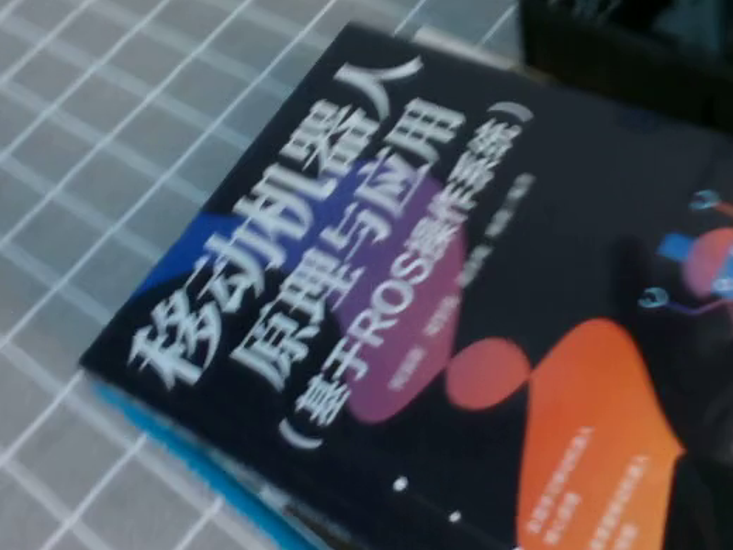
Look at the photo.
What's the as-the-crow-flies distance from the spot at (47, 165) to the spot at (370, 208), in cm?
25.3 cm
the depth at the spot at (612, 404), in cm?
23.9 cm
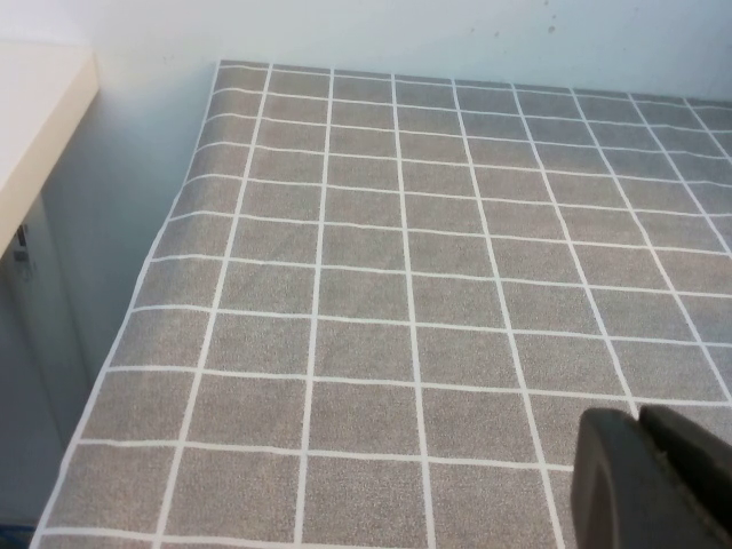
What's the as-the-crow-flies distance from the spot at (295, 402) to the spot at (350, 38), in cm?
35.1 cm
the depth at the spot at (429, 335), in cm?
34.3 cm
